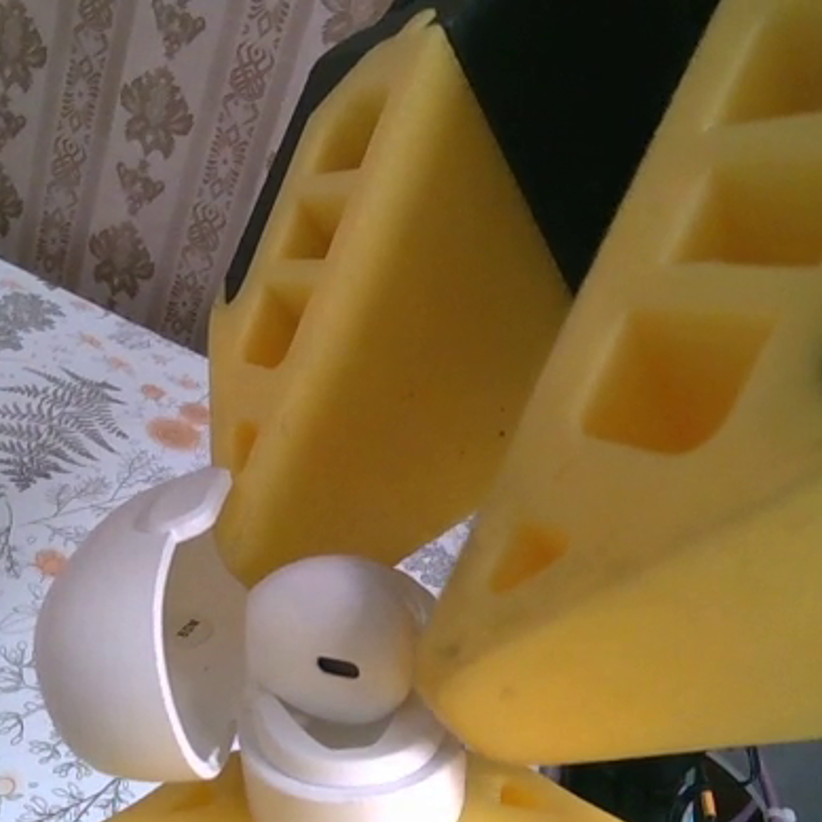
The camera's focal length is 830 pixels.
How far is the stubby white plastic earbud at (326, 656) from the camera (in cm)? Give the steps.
Physical span ≈ 1.4 cm
Edge pixels: (315, 716), (346, 556)
Apparent span = √((346 - 315)² + (716 - 556)²) = 163 px
Depth = focal length × physical span / apparent span = 830 × 1.4 / 163 = 7.1 cm
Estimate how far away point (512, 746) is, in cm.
6.5
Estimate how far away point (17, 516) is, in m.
0.478
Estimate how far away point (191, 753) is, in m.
0.066
